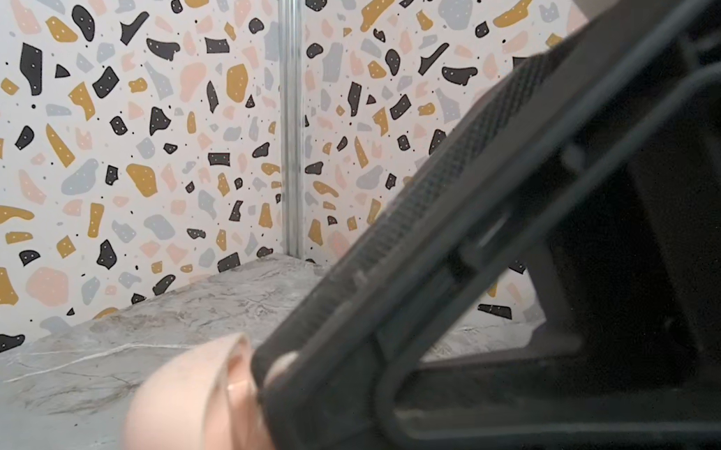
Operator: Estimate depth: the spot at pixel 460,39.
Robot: 80 centimetres
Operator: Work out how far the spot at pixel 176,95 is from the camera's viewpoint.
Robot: 76 centimetres
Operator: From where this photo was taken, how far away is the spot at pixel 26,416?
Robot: 45 centimetres
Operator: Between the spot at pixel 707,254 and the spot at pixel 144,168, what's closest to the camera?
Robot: the spot at pixel 707,254
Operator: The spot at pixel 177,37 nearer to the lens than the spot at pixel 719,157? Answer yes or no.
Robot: no
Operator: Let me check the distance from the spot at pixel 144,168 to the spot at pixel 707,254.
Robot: 78 centimetres
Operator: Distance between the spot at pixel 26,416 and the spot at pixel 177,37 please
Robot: 56 centimetres
